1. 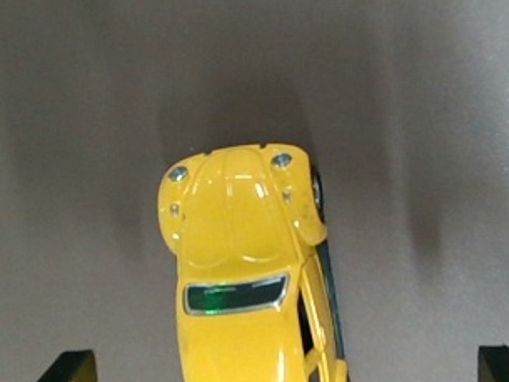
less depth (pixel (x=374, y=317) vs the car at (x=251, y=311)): the car at (x=251, y=311)
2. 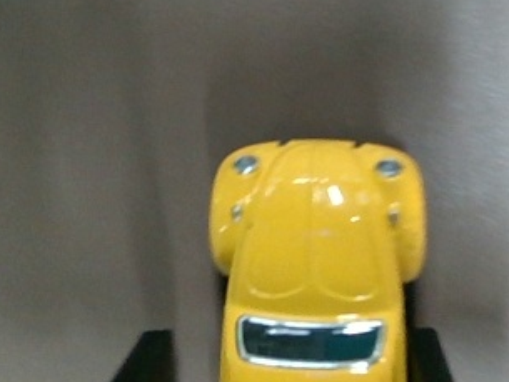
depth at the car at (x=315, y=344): 0.123 m
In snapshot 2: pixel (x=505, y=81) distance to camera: 0.141 m
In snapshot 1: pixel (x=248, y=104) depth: 0.201 m
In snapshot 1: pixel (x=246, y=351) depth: 0.179 m
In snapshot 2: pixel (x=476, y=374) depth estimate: 0.155 m
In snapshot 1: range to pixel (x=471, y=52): 0.181 m
